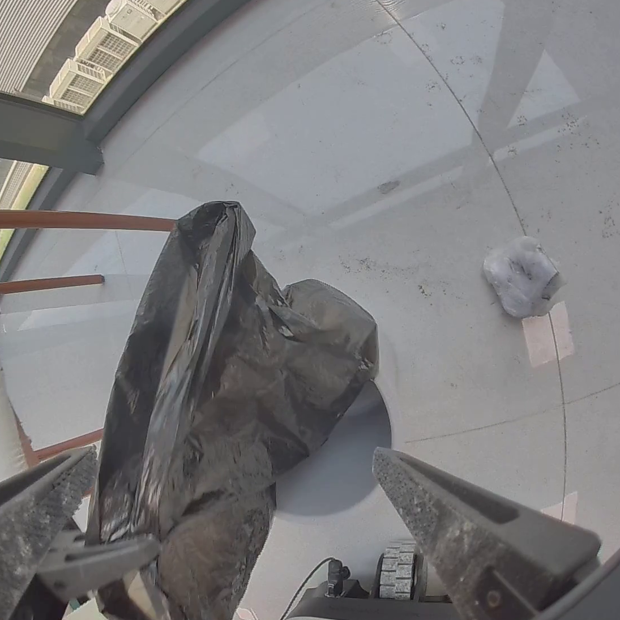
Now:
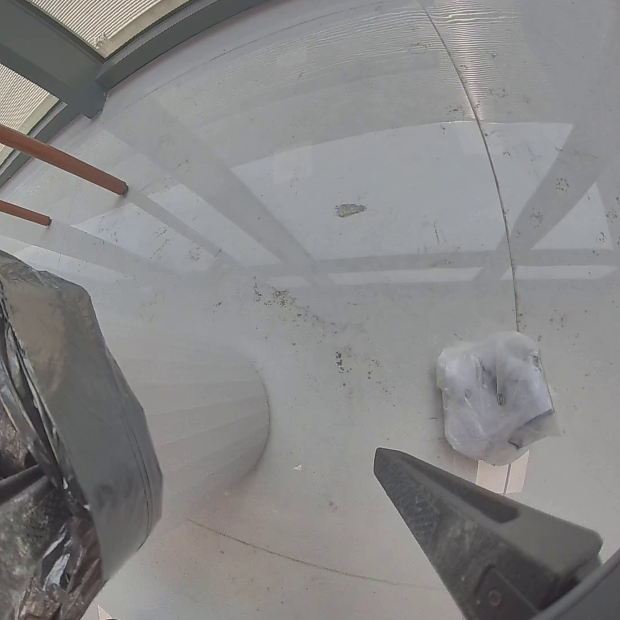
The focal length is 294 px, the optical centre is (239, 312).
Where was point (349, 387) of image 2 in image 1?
[435, 304]
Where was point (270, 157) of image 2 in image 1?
[309, 163]
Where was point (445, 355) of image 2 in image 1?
[487, 262]
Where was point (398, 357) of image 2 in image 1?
[458, 273]
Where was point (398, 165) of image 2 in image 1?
[409, 144]
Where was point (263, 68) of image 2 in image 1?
[261, 87]
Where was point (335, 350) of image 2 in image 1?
[416, 285]
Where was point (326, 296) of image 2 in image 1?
[397, 252]
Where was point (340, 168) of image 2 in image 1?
[368, 158]
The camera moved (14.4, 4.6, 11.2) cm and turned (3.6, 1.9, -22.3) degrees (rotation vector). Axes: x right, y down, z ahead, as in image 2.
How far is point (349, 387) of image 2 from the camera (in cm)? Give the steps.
Same point in image 1: (435, 304)
Lens distortion: too large to triangulate
Depth by eye ≈ 27.9 cm
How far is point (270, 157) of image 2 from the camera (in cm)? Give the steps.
Same point in image 1: (309, 163)
Lens distortion: too large to triangulate
Depth by eye ≈ 36.7 cm
